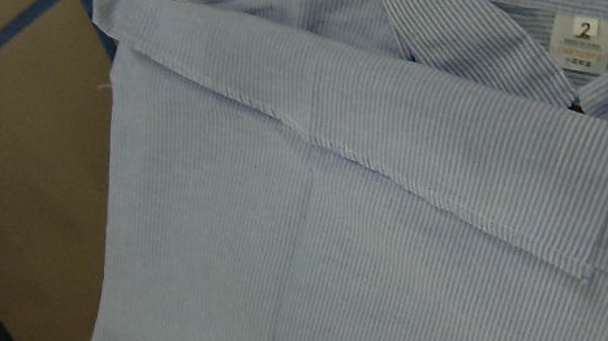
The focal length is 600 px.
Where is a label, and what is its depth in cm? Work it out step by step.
Pixel: (582, 38)
Edge pixels: (575, 71), (586, 16)
Apparent span = √((586 - 575)² + (71 - 16)²) = 56 px
True span ≈ 2.4 cm
Distance = focal length · true span / apparent span = 600 · 2.4 / 56 = 25.7 cm
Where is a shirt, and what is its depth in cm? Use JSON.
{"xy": [371, 229], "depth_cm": 31.3}
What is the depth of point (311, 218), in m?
0.333
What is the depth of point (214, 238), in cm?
36.5
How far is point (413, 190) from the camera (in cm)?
29.0
